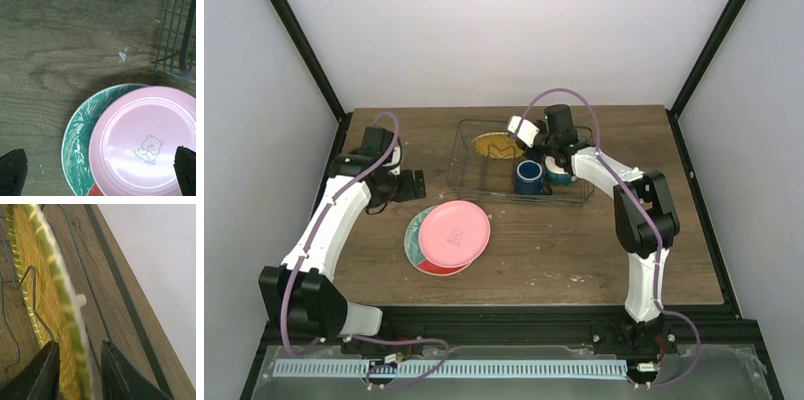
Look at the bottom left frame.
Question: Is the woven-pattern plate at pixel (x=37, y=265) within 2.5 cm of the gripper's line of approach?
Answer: No.

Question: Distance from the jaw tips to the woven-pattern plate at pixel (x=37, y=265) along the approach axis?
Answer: 69 mm.

